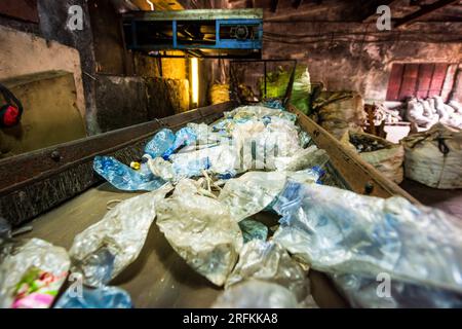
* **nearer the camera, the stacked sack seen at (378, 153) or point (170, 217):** point (170, 217)
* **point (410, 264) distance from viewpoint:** 26.1 inches
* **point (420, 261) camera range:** 26.0 inches
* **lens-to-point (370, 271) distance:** 28.2 inches
